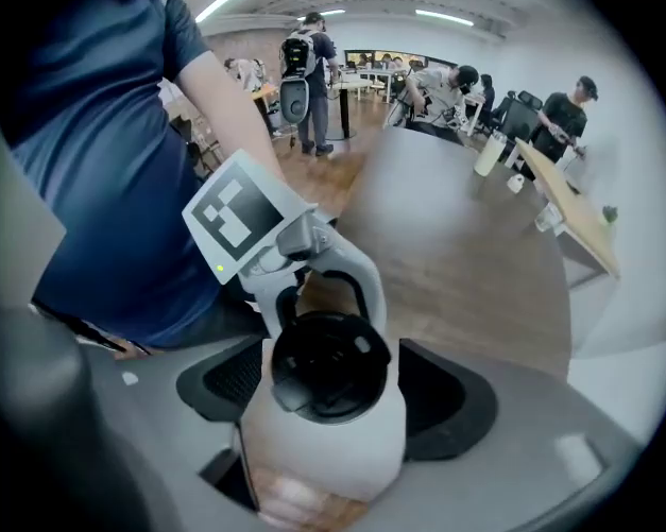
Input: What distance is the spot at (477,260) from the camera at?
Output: about 0.299 metres
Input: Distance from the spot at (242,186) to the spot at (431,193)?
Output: about 0.467 metres
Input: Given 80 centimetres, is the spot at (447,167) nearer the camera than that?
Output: yes
